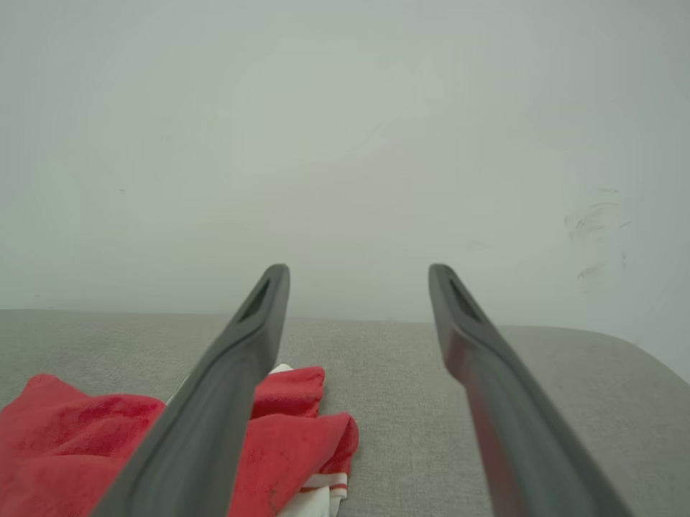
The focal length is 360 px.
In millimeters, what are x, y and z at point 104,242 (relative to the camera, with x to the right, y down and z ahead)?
(-477, -32, 695)

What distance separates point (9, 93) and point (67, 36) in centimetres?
16.6

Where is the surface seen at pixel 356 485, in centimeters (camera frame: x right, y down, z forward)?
(0.8, 16.6, 25.3)

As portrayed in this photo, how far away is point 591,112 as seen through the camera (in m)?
0.521

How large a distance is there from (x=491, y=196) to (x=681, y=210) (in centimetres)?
32.0

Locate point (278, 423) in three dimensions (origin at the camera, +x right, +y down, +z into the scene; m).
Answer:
(-0.044, 0.109, 0.231)

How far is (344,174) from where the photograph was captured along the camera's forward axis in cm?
59.6

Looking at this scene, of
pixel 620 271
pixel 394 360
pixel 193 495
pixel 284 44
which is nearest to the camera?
pixel 193 495

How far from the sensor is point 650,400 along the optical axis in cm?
33.5

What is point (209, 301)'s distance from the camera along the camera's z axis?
2.324ft

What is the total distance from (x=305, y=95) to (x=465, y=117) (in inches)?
10.18

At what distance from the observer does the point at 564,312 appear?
2.075ft

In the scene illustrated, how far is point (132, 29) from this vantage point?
0.558 meters

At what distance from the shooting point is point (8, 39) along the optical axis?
0.585m

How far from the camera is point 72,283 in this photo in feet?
2.425

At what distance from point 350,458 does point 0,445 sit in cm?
25.6

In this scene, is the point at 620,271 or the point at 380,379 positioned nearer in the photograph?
the point at 380,379

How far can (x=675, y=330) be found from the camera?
0.618 m

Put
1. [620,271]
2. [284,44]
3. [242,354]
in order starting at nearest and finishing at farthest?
[242,354]
[284,44]
[620,271]

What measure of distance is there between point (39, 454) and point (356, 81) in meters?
0.569

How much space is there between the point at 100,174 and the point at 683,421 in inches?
35.47

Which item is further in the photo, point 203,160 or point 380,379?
point 203,160

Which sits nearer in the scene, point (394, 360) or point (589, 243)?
point (394, 360)
